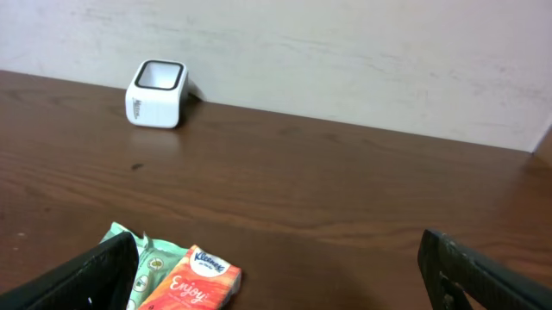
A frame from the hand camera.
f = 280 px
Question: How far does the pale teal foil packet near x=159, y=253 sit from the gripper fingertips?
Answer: 181 millimetres

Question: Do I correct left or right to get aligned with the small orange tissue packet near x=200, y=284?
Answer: left

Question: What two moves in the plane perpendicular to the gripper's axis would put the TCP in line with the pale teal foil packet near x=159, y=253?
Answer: left 98 millimetres, then down 106 millimetres

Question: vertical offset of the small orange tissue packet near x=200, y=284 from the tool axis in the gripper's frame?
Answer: down 110 millimetres

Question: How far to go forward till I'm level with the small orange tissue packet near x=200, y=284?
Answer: 81 millimetres

